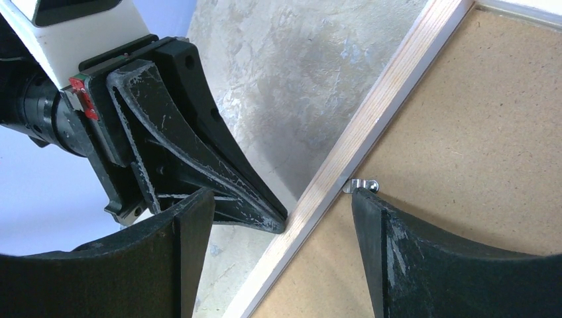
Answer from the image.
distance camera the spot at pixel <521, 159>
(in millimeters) 102 mm
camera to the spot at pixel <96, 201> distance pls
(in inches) 24.2 in
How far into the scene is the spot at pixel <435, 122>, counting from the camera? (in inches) 5.0 in
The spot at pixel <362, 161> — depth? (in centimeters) 15.4 cm
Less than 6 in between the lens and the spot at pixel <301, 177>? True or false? false
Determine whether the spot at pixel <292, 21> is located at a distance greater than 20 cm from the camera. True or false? true
